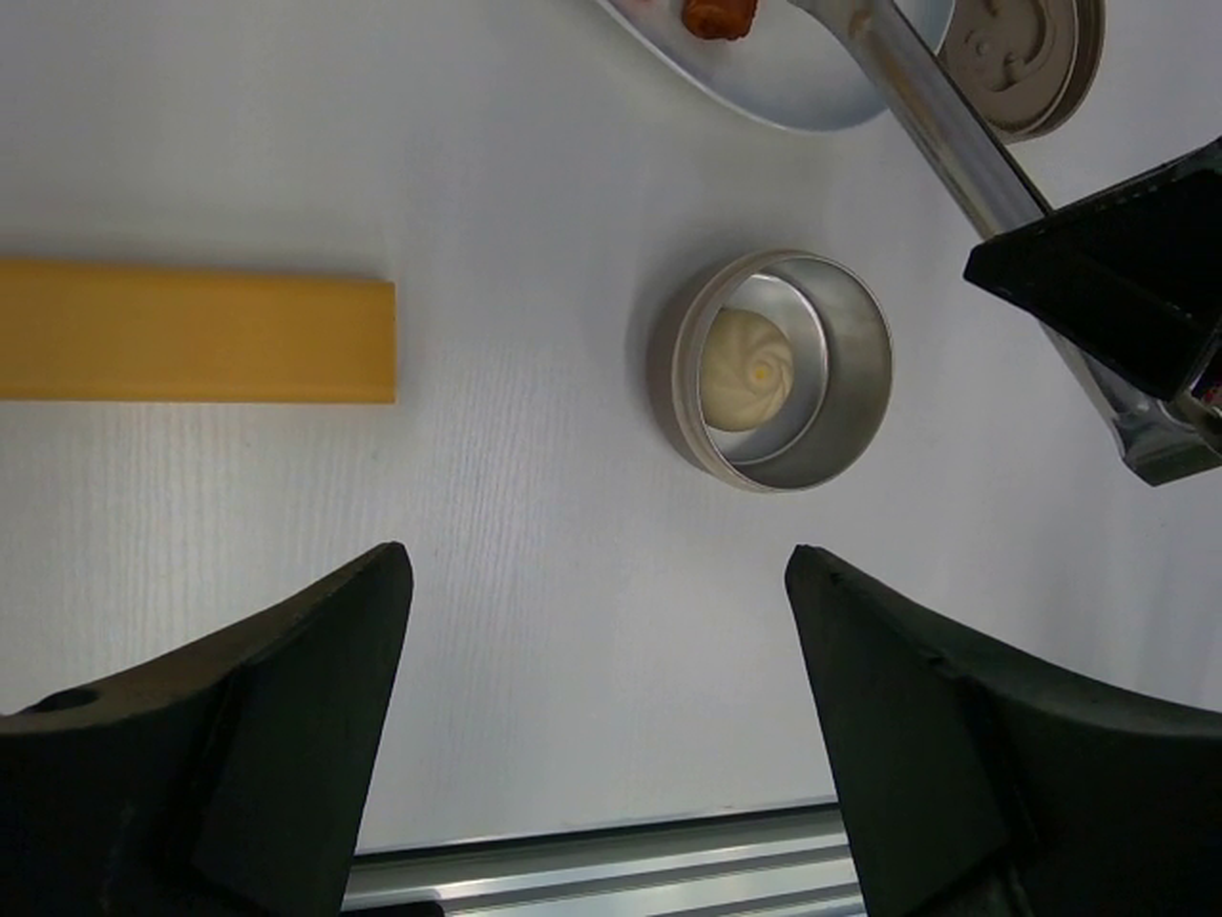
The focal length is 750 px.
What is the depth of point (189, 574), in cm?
31.5
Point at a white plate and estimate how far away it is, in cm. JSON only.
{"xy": [787, 75], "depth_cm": 36.0}
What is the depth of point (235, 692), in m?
0.079
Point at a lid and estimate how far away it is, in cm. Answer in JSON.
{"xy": [1020, 58], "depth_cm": 41.5}
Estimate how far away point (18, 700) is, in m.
0.300
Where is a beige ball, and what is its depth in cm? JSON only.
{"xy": [749, 358], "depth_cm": 34.6}
